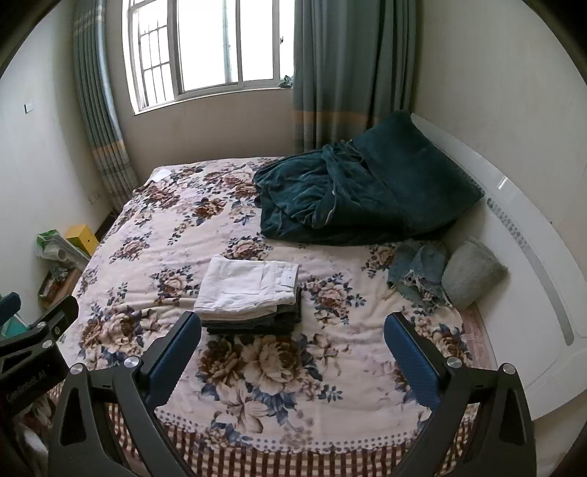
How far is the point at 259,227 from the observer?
3.184 ft

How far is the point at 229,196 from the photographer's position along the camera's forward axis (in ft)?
3.737

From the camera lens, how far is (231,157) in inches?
65.38

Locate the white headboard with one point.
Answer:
(531, 265)

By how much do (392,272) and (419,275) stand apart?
108 mm

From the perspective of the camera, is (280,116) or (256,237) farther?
(280,116)

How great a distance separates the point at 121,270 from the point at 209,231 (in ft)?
1.486

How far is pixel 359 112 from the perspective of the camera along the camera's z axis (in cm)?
133.2

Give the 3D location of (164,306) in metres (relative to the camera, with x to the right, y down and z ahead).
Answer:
(-0.442, 0.198, 0.686)

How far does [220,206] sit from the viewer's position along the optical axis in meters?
1.080

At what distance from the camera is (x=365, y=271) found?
0.815 metres

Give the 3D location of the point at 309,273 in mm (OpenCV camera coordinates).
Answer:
(67, 85, 809)

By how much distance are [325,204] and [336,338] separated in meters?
0.489

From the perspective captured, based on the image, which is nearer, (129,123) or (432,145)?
(432,145)

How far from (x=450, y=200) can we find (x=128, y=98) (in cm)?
229.5

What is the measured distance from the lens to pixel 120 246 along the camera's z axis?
89.3 centimetres

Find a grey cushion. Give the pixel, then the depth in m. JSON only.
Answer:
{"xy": [473, 272], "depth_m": 0.632}

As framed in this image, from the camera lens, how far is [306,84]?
1.184 m

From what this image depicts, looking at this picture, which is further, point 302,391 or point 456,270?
point 456,270
